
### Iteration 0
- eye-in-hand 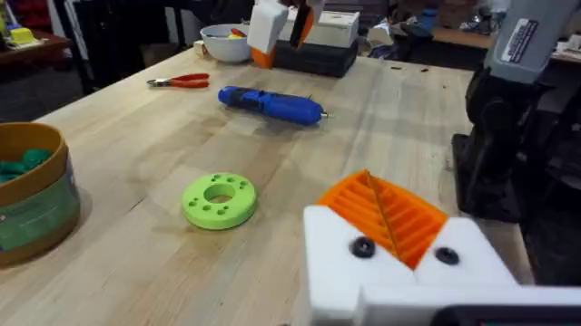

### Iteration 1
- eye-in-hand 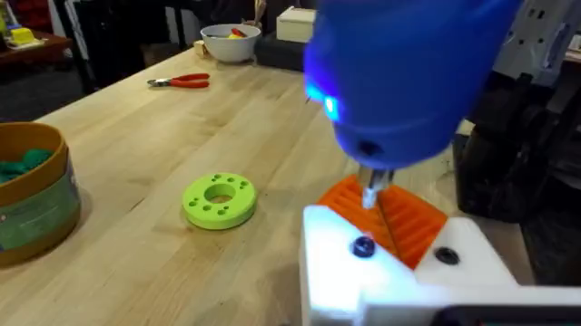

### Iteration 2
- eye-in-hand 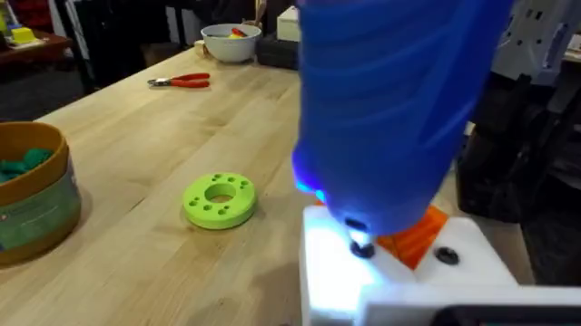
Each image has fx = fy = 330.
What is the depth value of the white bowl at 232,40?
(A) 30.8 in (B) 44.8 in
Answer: (A) 30.8 in
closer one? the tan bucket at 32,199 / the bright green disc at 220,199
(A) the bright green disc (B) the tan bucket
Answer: (B) the tan bucket
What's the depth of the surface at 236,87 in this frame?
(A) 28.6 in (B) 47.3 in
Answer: (A) 28.6 in
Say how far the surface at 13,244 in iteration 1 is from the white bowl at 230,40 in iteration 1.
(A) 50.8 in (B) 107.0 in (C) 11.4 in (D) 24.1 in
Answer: (D) 24.1 in
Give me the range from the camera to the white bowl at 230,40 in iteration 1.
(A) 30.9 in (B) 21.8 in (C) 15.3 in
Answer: (A) 30.9 in
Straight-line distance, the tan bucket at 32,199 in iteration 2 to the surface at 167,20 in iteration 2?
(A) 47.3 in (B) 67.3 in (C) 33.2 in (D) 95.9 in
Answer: (D) 95.9 in
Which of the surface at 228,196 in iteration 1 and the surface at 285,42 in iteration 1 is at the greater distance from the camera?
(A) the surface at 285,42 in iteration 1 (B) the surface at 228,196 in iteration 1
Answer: (A) the surface at 285,42 in iteration 1
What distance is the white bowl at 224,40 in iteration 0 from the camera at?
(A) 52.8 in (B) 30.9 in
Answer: (B) 30.9 in
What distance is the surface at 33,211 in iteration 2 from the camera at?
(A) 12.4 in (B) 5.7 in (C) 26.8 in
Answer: (A) 12.4 in
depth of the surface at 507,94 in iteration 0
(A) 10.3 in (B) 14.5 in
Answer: (B) 14.5 in
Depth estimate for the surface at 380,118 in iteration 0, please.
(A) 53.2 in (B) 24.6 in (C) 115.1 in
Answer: (B) 24.6 in
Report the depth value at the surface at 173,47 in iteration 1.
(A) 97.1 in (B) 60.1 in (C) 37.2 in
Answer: (A) 97.1 in
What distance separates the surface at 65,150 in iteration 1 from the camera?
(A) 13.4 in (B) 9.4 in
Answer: (A) 13.4 in
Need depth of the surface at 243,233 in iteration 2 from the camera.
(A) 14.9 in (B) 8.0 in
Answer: (A) 14.9 in
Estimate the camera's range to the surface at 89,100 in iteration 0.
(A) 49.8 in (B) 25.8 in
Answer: (B) 25.8 in
